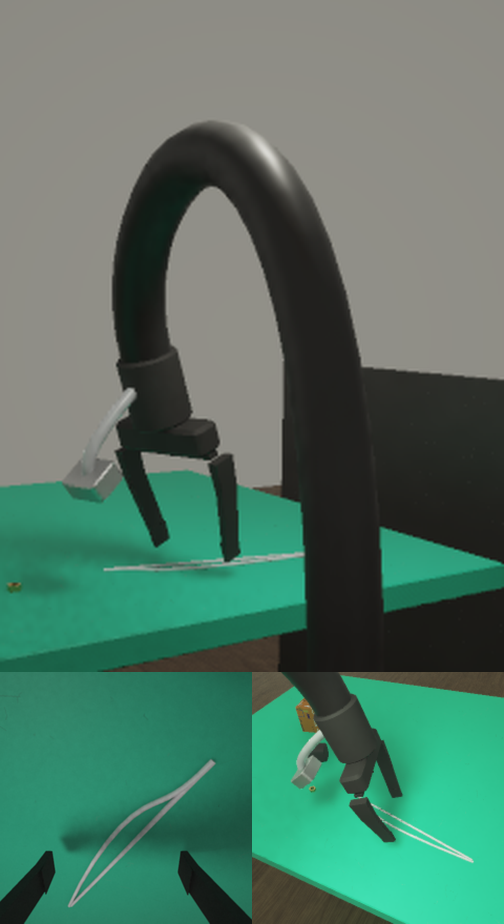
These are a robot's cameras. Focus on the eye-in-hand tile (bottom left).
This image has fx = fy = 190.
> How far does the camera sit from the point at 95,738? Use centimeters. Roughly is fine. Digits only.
11
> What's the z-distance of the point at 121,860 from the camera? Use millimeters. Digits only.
193
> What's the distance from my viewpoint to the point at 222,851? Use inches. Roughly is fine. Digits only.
7
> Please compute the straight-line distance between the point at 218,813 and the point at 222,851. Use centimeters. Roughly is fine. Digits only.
5
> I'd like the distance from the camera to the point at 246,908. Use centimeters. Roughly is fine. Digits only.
27
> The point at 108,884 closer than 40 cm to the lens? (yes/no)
Yes.
